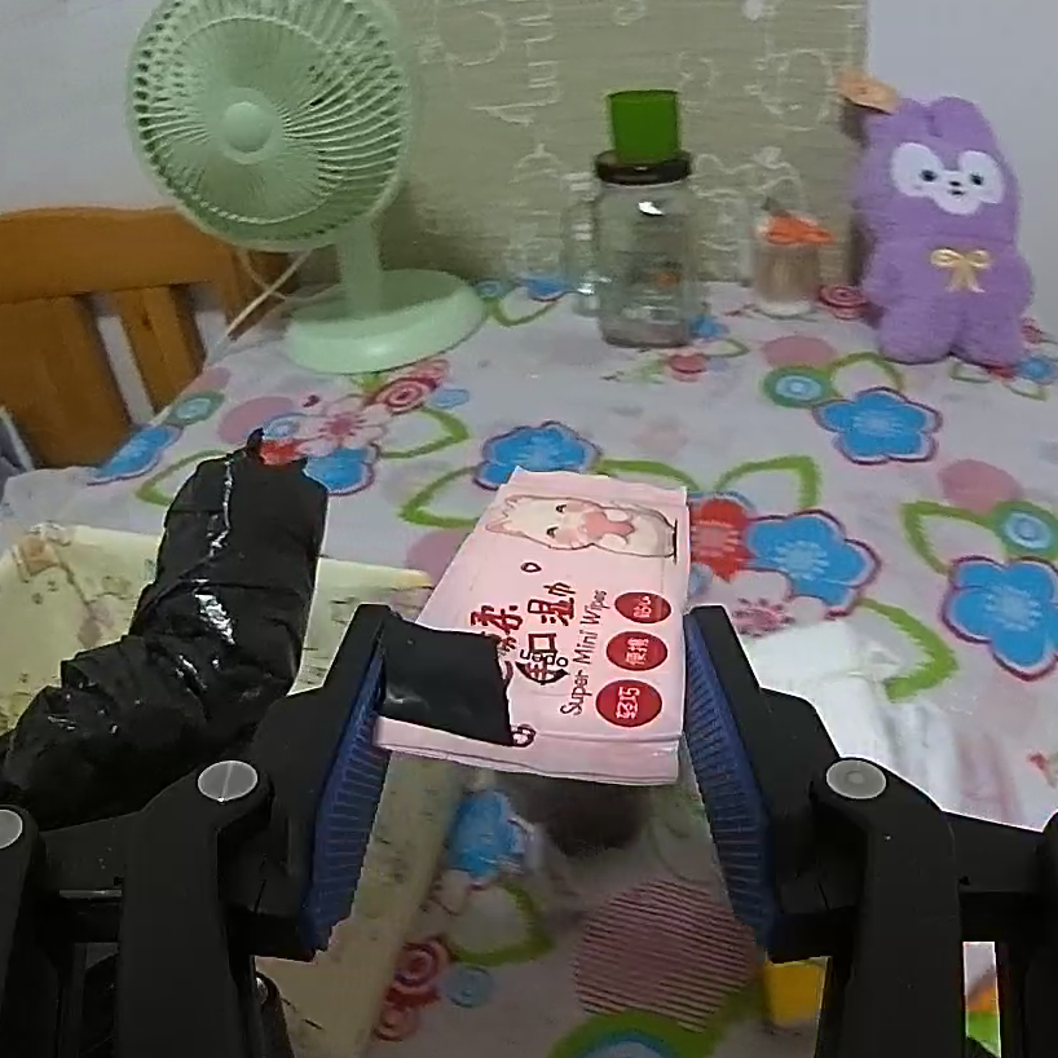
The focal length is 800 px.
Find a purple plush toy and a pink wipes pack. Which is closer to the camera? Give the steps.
Purple plush toy: at (937, 195), depth ~ 51.4 cm
Pink wipes pack: at (571, 569), depth ~ 12.7 cm
Compare the depths: 12.7 < 51.4
Closer to the camera: pink wipes pack
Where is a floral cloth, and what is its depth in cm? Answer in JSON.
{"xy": [578, 1054], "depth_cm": 19.4}
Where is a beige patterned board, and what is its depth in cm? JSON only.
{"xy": [520, 56], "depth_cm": 62.9}
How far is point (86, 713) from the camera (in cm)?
11.4
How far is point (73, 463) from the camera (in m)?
0.973
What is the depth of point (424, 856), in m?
0.241
